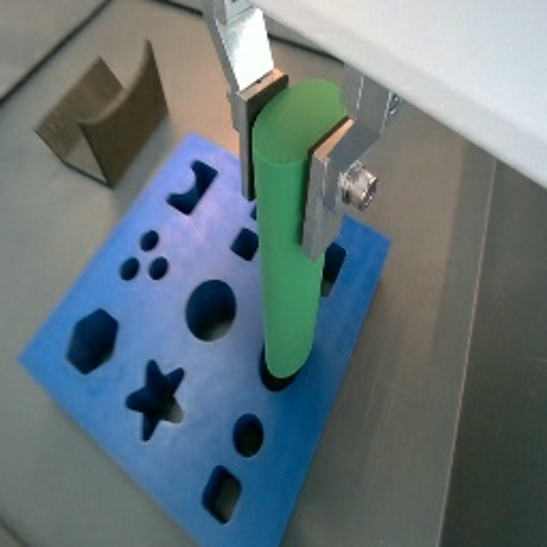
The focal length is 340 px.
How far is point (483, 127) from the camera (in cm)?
6.3
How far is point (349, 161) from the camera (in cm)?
10.4
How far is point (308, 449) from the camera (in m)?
0.229
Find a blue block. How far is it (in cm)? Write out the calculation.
Position in the image: (157, 351)
Opposite edges: (82, 277), (328, 410)
Apparent size = sqrt((328 - 82)^2 + (410 - 277)^2) = 280 px
Physical size: about 22.5 cm
Distance from the camera = focal length * physical size / apparent size = 340 * 22.5 / 280 = 27.3 cm
